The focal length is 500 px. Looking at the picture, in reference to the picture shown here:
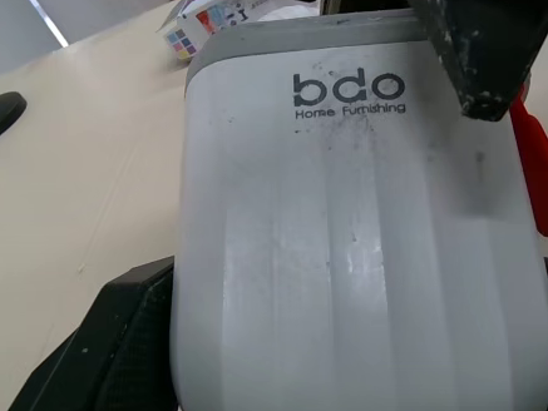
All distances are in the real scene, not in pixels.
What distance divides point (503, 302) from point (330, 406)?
1.10 inches

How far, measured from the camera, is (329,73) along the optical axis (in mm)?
82

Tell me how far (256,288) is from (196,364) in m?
0.014

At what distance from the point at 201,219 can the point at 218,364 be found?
23 mm

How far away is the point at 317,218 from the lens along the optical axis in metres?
0.072

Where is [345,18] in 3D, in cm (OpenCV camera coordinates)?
(1.3, -3.3, 9.0)

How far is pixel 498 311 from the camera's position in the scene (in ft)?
0.213

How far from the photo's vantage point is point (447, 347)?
0.063 meters

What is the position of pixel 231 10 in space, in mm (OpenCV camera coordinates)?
(-30, -139, 366)

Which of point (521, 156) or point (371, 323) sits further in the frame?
point (521, 156)

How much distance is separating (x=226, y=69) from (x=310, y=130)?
21 mm

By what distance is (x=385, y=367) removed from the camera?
63mm

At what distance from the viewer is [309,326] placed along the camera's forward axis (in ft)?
0.218

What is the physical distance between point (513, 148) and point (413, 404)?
4.3 centimetres

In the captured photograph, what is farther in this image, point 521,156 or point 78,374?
point 521,156

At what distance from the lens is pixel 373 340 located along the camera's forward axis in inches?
2.53

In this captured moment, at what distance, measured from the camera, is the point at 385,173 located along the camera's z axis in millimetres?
73

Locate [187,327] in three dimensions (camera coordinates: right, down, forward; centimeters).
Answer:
(-1.3, 1.8, 7.2)

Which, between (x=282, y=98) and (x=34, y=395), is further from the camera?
(x=282, y=98)

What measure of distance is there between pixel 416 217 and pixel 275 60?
3.7 cm

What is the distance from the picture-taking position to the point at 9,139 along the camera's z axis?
46.6cm
